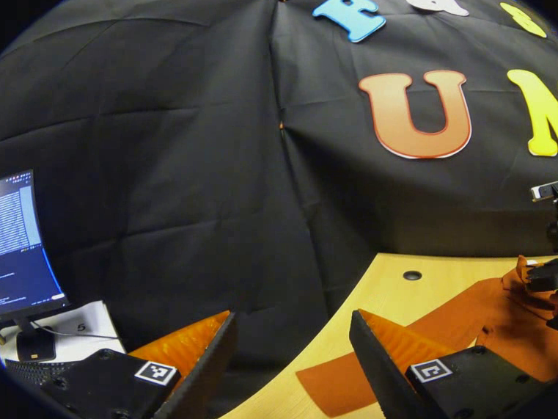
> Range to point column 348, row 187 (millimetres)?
Approx. 686 mm.
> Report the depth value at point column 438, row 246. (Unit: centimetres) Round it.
Approx. 59 cm.
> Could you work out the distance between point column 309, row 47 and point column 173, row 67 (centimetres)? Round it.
Approx. 45 cm.
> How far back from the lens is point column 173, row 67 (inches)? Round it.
Approx. 22 in.
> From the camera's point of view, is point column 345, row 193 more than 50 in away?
Nope.
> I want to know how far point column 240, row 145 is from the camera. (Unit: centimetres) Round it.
Approx. 67 cm.
